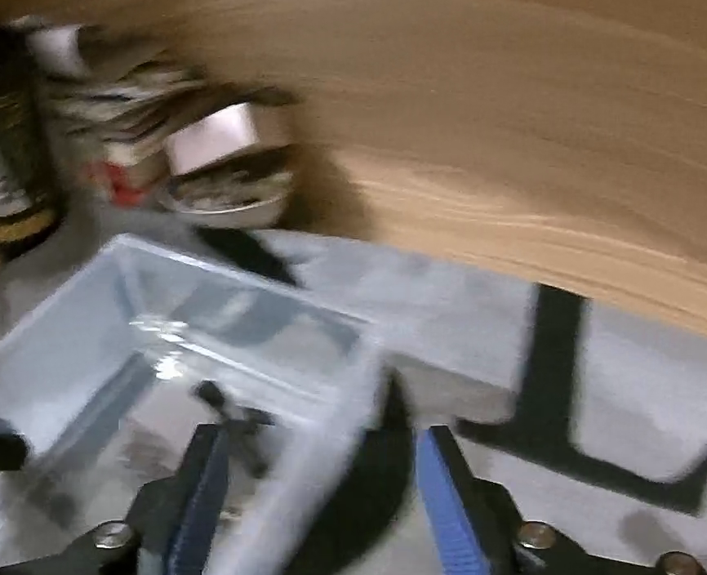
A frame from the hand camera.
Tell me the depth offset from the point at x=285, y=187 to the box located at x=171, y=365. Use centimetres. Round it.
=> -9 cm.
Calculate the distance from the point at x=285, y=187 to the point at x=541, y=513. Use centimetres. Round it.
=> Approximately 29 cm.
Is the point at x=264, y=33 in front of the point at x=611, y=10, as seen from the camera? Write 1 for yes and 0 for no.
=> 0
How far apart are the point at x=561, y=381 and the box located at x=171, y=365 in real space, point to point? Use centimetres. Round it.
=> The distance is about 24 cm.
